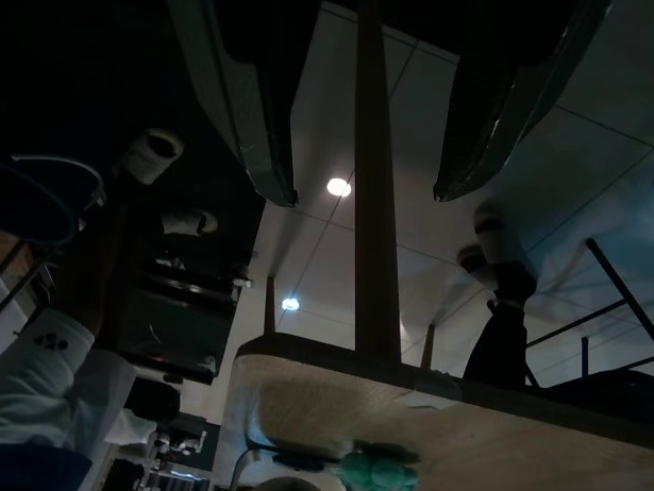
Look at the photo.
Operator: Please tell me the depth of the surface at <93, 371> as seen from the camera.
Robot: Roughly 911 mm.
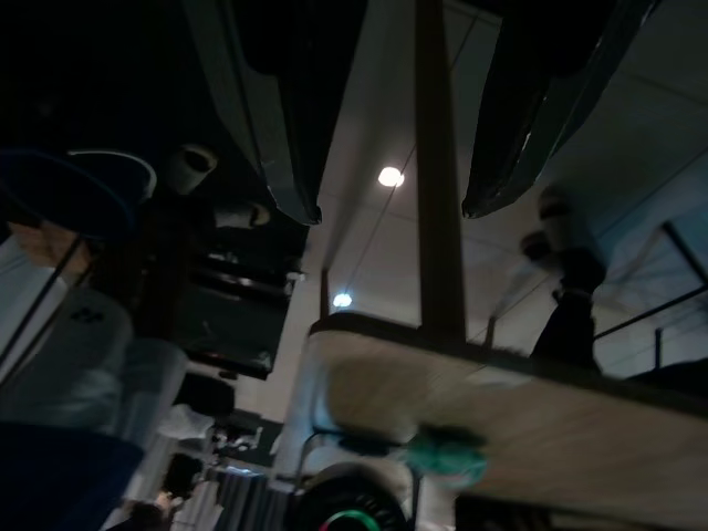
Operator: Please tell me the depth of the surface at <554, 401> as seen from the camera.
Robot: Roughly 329 mm.
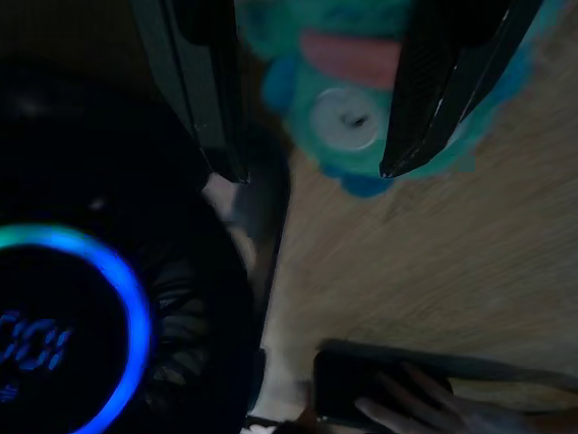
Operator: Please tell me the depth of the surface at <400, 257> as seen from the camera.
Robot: Roughly 240 mm.
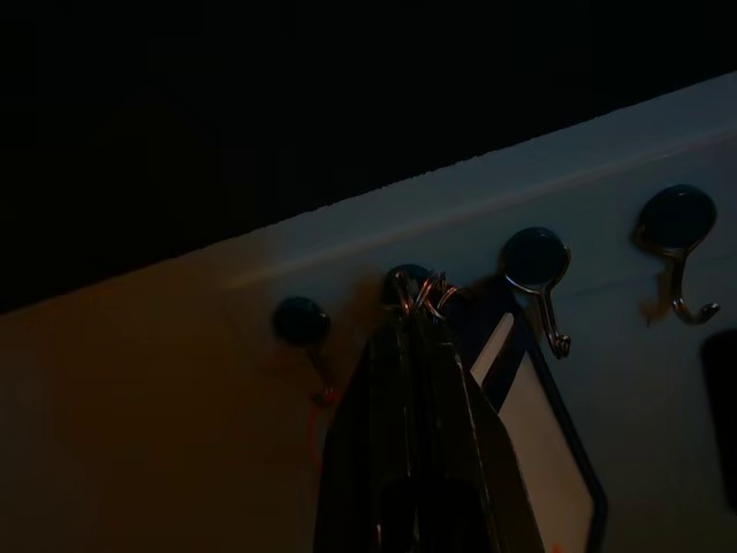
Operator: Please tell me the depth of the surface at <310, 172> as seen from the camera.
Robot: Roughly 150 mm.
